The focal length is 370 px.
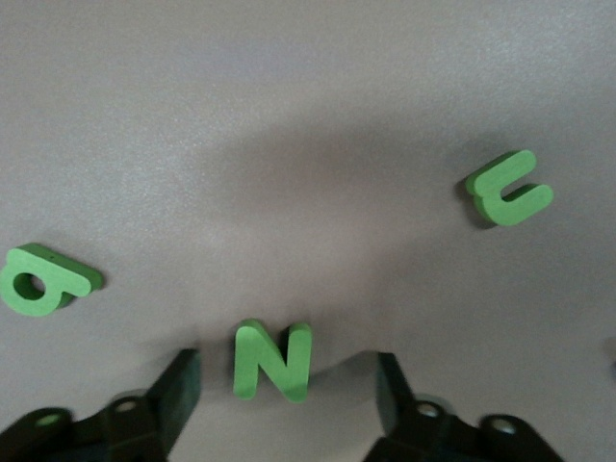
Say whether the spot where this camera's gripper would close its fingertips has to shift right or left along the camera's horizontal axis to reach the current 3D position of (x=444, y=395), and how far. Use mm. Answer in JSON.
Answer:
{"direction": "right", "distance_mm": 67}

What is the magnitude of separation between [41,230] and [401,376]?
0.145 m

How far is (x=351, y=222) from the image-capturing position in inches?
5.62

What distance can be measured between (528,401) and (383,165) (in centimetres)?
11.9

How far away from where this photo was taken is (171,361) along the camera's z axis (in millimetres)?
152

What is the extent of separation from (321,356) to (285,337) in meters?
0.017

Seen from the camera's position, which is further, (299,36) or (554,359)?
(554,359)

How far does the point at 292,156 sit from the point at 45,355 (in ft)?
0.420

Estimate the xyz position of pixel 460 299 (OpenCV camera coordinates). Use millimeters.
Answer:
(60, 26, 149)

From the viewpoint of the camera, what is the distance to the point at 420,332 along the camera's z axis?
0.151 metres

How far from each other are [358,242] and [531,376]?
95 millimetres

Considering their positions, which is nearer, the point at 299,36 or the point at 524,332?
the point at 299,36

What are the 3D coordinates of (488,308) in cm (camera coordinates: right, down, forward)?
(7.2, 3.0, 15.0)

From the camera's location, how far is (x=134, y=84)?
132 millimetres

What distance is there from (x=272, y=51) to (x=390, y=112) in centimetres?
4.7

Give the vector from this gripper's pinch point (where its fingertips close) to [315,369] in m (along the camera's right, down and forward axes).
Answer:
(0.012, -0.007, -0.011)

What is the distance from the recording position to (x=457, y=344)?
153 millimetres

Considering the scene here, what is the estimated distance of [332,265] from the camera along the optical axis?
146 mm

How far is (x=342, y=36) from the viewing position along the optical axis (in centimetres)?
13.1

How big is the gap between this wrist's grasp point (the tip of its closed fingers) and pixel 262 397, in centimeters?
1.5

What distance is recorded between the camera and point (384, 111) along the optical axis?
0.136 meters

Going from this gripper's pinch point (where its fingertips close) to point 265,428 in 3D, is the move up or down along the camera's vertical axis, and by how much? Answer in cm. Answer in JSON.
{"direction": "down", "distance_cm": 2.0}

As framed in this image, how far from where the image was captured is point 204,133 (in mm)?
136

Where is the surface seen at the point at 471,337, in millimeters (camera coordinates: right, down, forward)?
(66, 42, 152)
